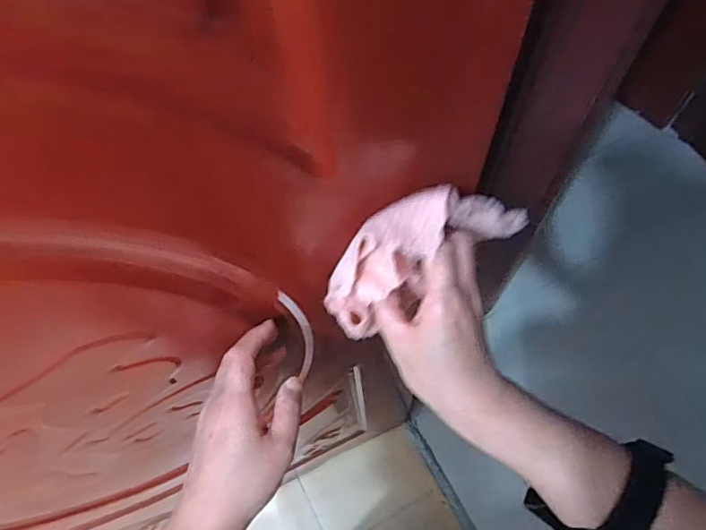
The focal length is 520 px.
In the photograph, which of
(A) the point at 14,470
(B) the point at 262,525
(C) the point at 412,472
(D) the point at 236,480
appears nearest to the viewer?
(D) the point at 236,480

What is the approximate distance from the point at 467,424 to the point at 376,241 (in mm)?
134

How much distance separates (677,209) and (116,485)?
1.777 metres

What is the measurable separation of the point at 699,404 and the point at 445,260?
1.806 meters

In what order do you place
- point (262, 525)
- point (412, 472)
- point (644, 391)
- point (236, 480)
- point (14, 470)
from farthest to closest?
point (644, 391), point (412, 472), point (262, 525), point (14, 470), point (236, 480)

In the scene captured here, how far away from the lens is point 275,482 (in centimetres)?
34.0

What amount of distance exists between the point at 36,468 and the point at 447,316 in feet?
1.265

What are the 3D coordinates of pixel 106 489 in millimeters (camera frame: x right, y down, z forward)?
(-268, 243, 569)

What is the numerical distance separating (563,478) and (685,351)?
5.955ft

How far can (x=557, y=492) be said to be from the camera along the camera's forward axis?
325 mm

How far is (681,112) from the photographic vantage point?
155.2cm

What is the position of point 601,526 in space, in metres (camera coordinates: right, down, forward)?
(0.152, 0.160, 0.320)

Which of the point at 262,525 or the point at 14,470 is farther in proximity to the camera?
the point at 262,525

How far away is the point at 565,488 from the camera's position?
1.059 ft

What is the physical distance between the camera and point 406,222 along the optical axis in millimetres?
314

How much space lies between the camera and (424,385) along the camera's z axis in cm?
34.0

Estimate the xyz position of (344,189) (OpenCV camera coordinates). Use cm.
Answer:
(-0.5, -4.7, 32.8)

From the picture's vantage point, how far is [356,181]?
1.056ft

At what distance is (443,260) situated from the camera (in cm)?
32.3

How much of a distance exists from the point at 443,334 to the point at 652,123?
1648mm

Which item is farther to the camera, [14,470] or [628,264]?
[628,264]

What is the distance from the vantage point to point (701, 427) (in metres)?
1.677
